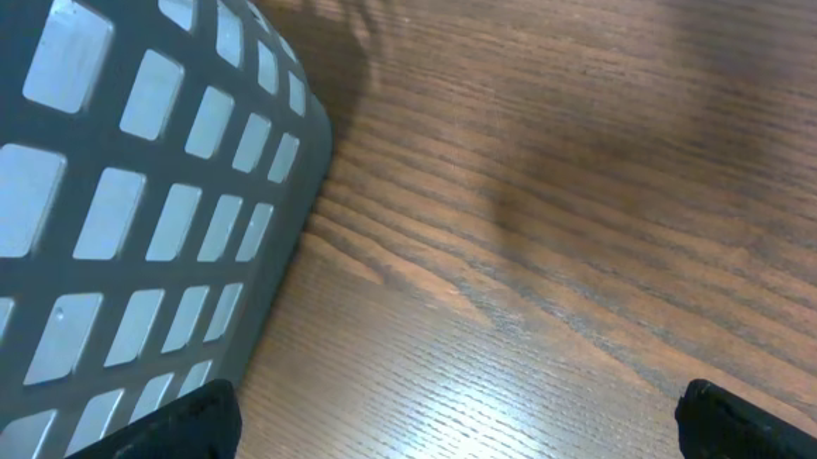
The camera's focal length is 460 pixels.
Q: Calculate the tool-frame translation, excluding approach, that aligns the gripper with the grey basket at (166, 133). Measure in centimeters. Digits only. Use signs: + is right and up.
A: -7.7, 4.6
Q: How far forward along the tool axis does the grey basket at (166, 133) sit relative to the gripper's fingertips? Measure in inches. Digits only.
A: 2.1
